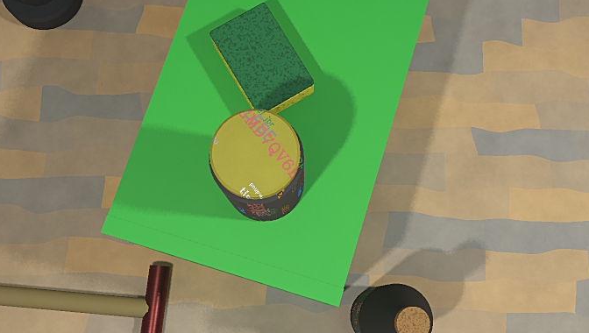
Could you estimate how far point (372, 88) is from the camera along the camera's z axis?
68.4 cm

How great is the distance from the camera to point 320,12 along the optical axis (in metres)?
0.699

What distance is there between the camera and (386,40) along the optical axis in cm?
69.3

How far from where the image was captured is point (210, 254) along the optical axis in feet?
2.156

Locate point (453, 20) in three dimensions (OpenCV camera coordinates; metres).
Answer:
(0.227, -0.208, 1.008)

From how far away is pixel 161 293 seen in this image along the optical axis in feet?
3.024

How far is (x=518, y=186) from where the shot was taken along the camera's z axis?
0.964 metres

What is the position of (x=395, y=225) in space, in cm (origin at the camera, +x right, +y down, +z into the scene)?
(13.6, 7.9, 95.6)

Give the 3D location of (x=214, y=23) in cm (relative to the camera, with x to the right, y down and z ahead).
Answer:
(-7.8, -14.0, 69.9)

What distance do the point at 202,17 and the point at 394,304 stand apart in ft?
1.117

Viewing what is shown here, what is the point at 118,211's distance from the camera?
66.6 cm

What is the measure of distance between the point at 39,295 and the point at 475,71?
0.652 metres

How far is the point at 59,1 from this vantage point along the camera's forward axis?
38.74 inches

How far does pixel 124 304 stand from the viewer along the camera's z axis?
918 millimetres
